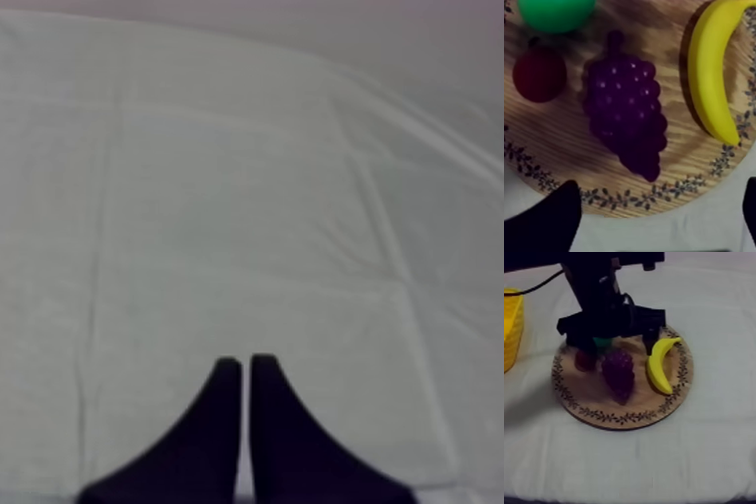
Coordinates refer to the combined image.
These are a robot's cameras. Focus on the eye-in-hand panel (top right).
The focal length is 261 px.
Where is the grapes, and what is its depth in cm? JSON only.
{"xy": [626, 114], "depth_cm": 20.7}
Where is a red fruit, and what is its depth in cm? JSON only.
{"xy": [539, 73], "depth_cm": 19.3}
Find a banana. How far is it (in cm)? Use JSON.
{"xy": [717, 66], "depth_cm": 22.6}
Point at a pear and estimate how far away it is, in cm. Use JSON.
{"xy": [556, 12], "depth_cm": 17.6}
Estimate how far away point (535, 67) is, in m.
0.192
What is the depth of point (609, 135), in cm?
21.3
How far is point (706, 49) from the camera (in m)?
0.221
